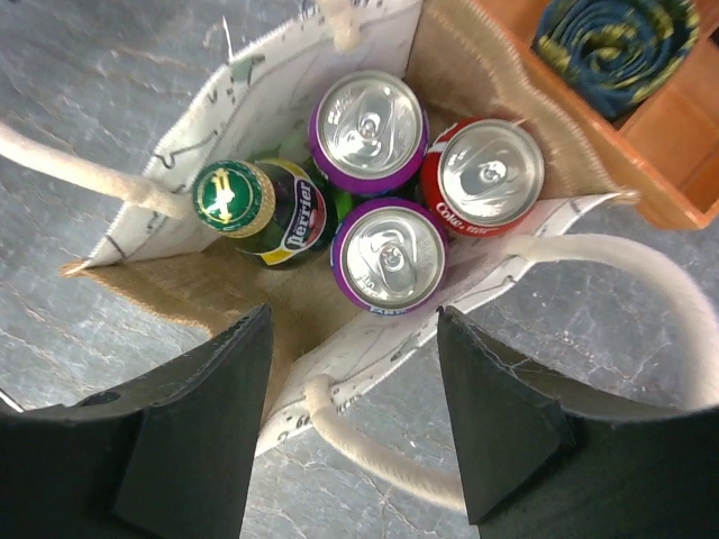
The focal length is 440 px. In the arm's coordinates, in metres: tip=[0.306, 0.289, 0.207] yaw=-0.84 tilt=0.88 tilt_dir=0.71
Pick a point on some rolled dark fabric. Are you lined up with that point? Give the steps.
Rolled dark fabric: at (612, 40)
Going straight down, the gripper lands at: (351, 301)
Error right in the image ≈ 0.180 m
Error up in the image ≈ 0.172 m
Image right, in the arm's axes = (cos(yaw), sin(yaw)) = (cos(-0.84), sin(-0.84)) = (0.667, -0.745)
Image up, in the arm's axes = (-sin(yaw), cos(yaw)) = (0.745, 0.667)
Move = error right · image right + error up · image up = 0.180 · (0.667, -0.745) + 0.172 · (0.745, 0.667) = (0.248, -0.019) m
Target = tip + move = (0.306, 0.289) + (0.248, -0.019) = (0.554, 0.270) m
Length of the move = √(0.248² + (-0.019)²) = 0.249 m
Lined up (within 0.02 m)? 0.249 ≥ 0.02, so no
